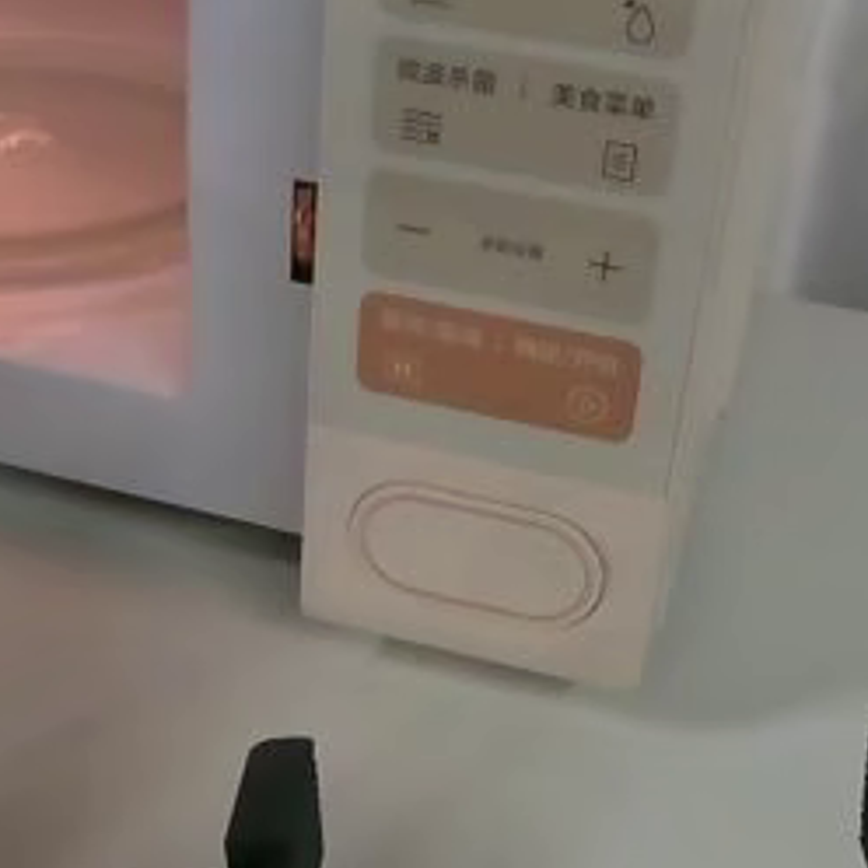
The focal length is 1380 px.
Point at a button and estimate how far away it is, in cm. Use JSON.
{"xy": [477, 551], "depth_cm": 30.3}
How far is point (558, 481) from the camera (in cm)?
29.1
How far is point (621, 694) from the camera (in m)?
0.331
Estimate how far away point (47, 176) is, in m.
0.454
